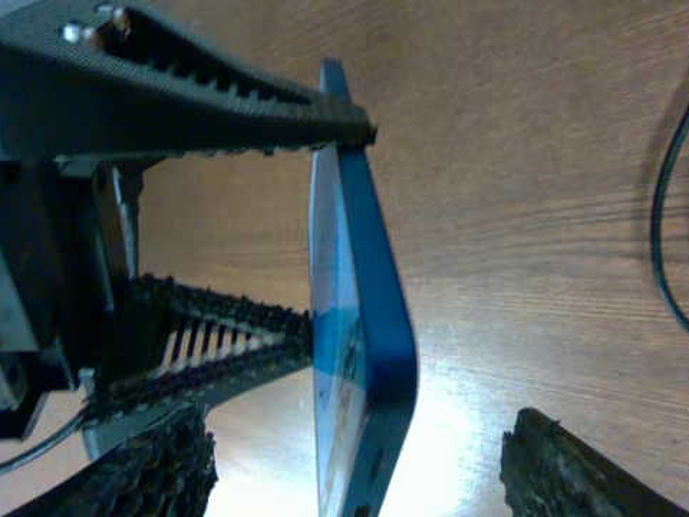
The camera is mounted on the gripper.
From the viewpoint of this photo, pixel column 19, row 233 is 99 millimetres away.
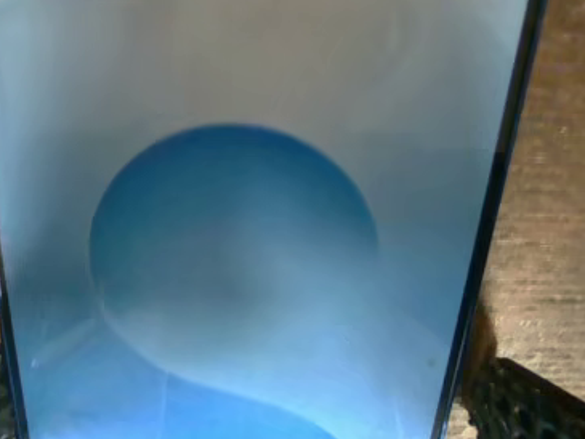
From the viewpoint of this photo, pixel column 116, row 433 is 92 millimetres away.
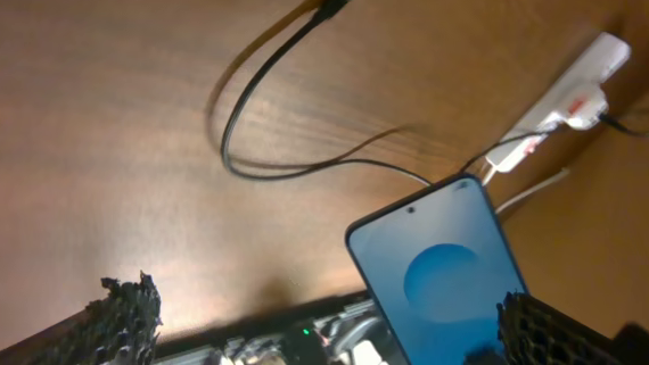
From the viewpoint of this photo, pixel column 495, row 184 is 634 millimetres away.
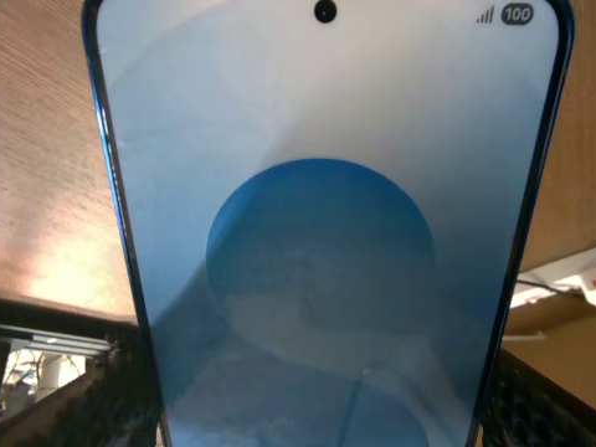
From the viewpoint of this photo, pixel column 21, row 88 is 194 millimetres away.
